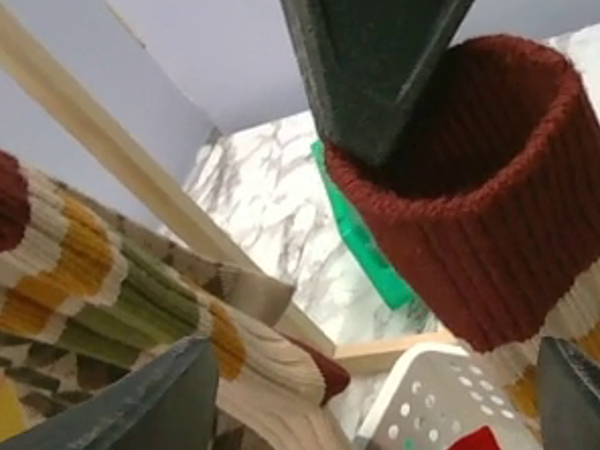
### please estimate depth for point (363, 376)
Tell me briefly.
Its depth is about 58.3 centimetres.

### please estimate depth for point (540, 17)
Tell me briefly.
Its depth is about 78.0 centimetres.

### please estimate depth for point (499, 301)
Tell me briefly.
Its depth is about 14.6 centimetres.

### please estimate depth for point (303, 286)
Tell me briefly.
Its depth is about 70.9 centimetres.

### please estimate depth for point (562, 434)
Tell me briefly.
Its depth is about 11.8 centimetres.

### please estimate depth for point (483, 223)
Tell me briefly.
Its depth is about 13.5 centimetres.

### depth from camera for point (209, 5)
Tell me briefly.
About 90.6 centimetres from the camera.

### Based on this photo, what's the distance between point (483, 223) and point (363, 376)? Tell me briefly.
I get 46.1 centimetres.

